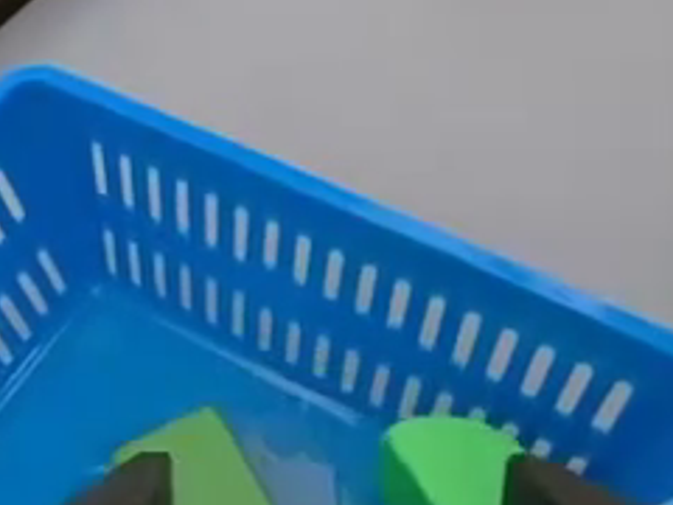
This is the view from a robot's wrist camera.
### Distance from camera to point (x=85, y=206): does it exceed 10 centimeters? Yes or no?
yes

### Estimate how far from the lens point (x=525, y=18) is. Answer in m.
About 0.283 meters.

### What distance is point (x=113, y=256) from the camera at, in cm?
Point (x=113, y=256) sits about 21.0 centimeters away.

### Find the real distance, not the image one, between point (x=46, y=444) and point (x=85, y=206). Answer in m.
About 0.054 meters.

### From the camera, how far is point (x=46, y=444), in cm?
Looks like 19.4 centimeters.

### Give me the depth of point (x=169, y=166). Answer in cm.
18.3 centimeters from the camera.

